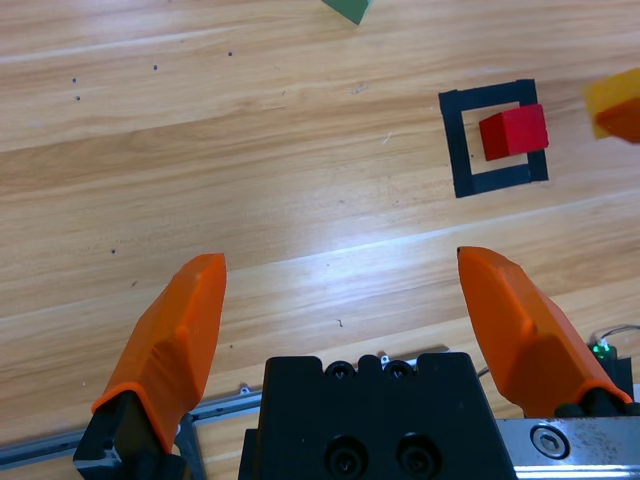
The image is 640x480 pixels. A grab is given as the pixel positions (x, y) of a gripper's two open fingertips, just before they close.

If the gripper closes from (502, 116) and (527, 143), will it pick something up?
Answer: No

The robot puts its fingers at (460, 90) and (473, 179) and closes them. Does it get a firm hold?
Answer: No

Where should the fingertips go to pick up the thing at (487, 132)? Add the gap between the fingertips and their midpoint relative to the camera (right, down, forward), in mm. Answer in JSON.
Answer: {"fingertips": [[487, 107], [525, 162]], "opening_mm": 66, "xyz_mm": [181, -104, 378]}

